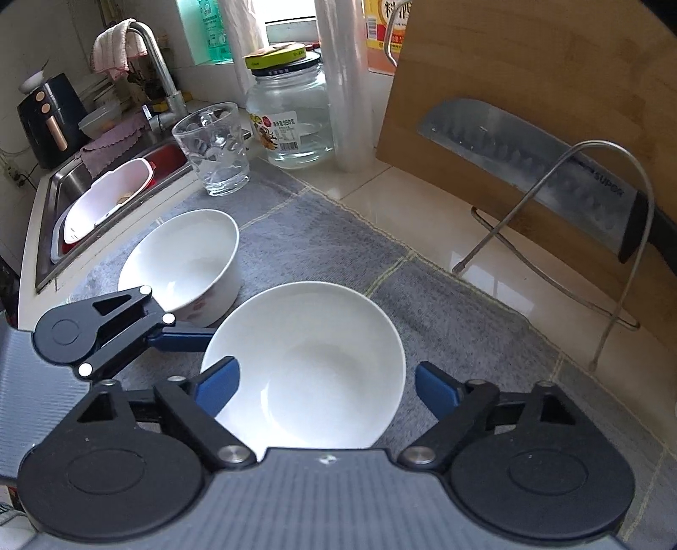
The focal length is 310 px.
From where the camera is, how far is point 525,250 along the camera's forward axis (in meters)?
0.244

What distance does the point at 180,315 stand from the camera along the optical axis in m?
0.196

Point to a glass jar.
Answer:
(292,119)

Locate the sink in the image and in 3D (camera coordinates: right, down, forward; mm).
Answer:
[69, 185], at (-744, -295, 661)

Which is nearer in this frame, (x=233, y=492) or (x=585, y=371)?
(x=233, y=492)

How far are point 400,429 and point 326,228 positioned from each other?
18.6 cm

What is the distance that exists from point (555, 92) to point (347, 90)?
20.5cm

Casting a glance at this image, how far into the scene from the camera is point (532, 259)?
0.237 m

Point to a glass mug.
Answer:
(216, 148)

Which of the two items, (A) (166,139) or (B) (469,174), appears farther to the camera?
(A) (166,139)

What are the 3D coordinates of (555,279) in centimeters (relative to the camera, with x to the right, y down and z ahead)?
(20.2, -0.6, 22.0)

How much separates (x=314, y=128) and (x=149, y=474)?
1.186ft

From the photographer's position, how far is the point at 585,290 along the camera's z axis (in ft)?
0.681

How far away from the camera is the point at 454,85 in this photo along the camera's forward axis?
183mm

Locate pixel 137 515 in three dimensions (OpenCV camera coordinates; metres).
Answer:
(-0.031, 0.038, 0.034)

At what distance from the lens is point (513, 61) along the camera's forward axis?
5.64 inches

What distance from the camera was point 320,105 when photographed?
315 mm

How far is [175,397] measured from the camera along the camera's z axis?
74 millimetres

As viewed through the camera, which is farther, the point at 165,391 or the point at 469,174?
the point at 469,174

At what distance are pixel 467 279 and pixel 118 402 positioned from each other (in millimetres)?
242
